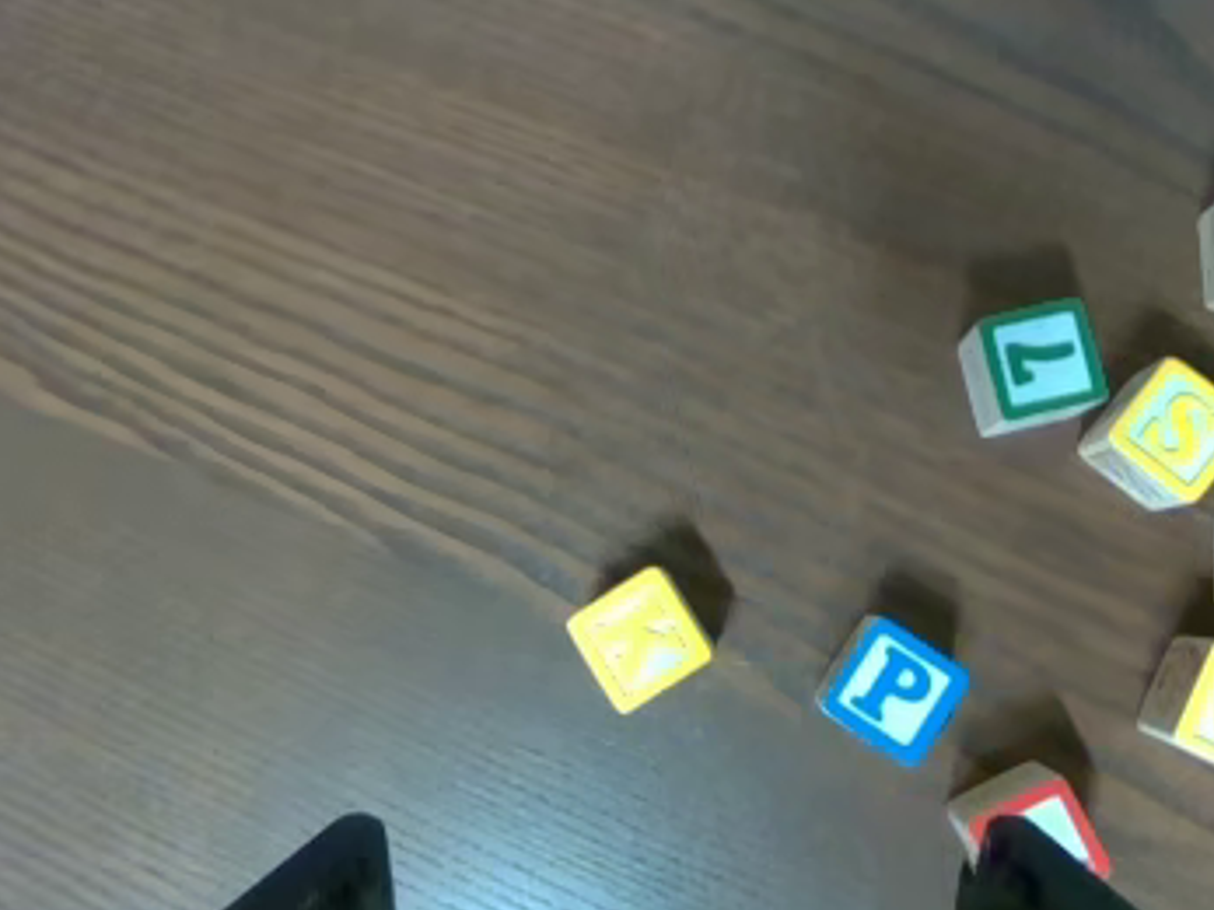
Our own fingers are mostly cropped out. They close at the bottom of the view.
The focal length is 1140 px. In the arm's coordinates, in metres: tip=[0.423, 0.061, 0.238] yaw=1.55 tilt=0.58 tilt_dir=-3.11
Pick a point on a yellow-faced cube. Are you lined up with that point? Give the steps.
Yellow-faced cube: at (641, 642)
Where the gripper would land: (696, 699)
Offset right in the image ≈ -0.014 m
Offset up in the image ≈ 0.018 m
Image right, in the arm's axes = (cos(yaw), sin(yaw)) = (cos(1.55), sin(1.55)) = (0.021, 1.000)
Image up, in the arm's axes = (-sin(yaw), cos(yaw)) = (-1.000, 0.021)
Move = offset right · image right + offset up · image up = -0.014 · (0.021, 1.000) + 0.018 · (-1.000, 0.021) = (-0.018, -0.014) m
Goal = tip + move = (0.423, 0.061) + (-0.018, -0.014) = (0.405, 0.047) m
Length of the move = √((-0.018)² + (-0.014)²) = 0.023 m
Lined up (within 0.02 m)? 0.023 ≥ 0.02, so no
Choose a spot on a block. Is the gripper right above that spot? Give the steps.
Block: at (1163, 442)
Where the gripper would land: (696, 699)
Offset right in the image ≈ 0.128 m
Offset up in the image ≈ 0.072 m
Image right, in the arm's axes = (cos(yaw), sin(yaw)) = (cos(1.55), sin(1.55)) = (0.021, 1.000)
Image up, in the arm's axes = (-sin(yaw), cos(yaw)) = (-1.000, 0.021)
Move = offset right · image right + offset up · image up = 0.128 · (0.021, 1.000) + 0.072 · (-1.000, 0.021) = (-0.069, 0.130) m
Goal = tip + move = (0.423, 0.061) + (-0.069, 0.130) = (0.354, 0.191) m
Length of the move = √((-0.069)² + 0.130²) = 0.147 m
Lined up (within 0.02 m)? 0.147 ≥ 0.02, so no
